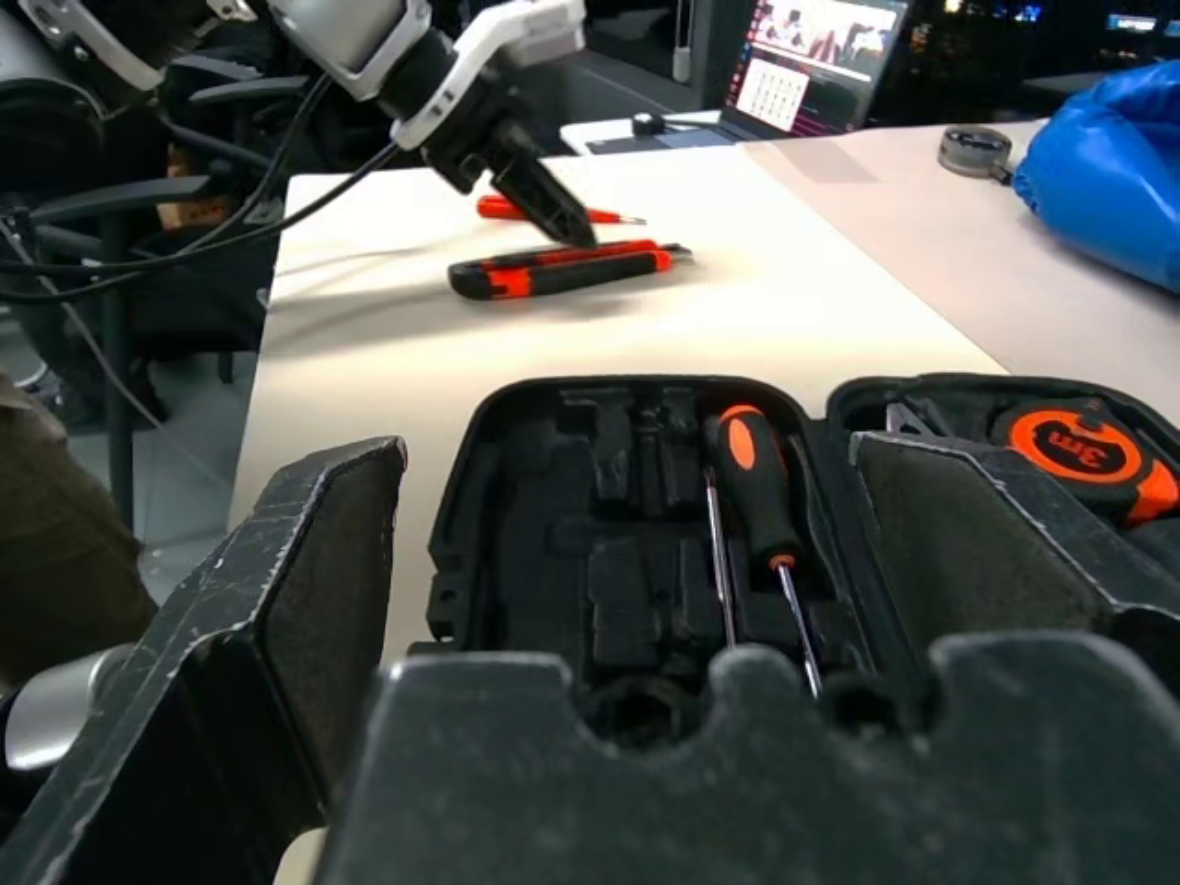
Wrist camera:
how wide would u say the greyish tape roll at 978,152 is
5.0 centimetres.
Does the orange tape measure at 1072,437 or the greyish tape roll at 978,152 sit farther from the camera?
The greyish tape roll.
